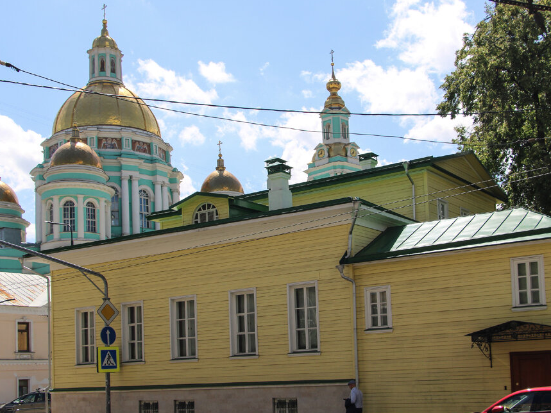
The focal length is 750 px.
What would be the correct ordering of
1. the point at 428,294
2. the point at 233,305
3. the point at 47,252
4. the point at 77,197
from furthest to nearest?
the point at 77,197, the point at 47,252, the point at 233,305, the point at 428,294

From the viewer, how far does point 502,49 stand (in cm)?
3196

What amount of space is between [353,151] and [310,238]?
58.1 metres

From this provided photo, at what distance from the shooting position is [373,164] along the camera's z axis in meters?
32.0

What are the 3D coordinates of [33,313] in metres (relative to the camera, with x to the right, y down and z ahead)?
(-15.53, 6.86, 48.16)

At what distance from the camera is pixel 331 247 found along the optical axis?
2084cm

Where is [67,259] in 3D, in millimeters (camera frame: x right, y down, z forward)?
(-7665, 1953, 27678)

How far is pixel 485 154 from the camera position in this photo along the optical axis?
34903mm

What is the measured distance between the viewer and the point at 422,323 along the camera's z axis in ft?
62.3

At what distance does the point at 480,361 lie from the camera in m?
18.0

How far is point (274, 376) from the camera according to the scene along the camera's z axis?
21470 mm

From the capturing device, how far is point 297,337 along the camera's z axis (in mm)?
21405

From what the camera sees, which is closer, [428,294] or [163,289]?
[428,294]

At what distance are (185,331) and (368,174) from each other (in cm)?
831

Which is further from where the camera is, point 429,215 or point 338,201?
point 429,215

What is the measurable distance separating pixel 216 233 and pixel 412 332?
7.21m

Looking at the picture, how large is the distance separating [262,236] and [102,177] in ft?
143

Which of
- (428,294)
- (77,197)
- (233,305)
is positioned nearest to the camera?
(428,294)

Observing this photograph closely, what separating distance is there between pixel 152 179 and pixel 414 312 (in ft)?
187

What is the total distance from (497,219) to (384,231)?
3.62 metres

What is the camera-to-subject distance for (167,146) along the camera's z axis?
252 ft

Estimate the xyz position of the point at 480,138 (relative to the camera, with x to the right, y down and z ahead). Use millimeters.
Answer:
(9650, -3180, 35289)

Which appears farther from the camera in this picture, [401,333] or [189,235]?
[189,235]
